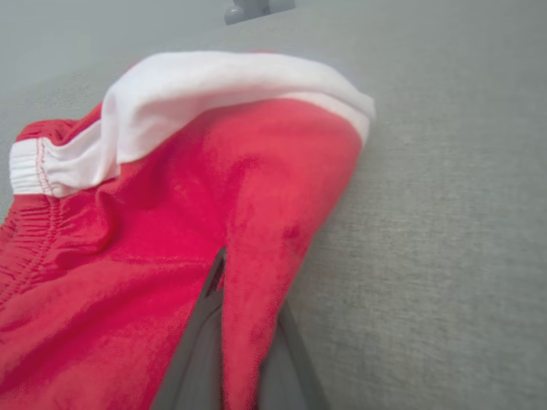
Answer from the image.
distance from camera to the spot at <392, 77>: 6 inches
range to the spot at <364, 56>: 6 inches
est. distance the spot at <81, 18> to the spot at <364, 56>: 26 inches
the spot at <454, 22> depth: 6 inches
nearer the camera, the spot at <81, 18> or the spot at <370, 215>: the spot at <370, 215>
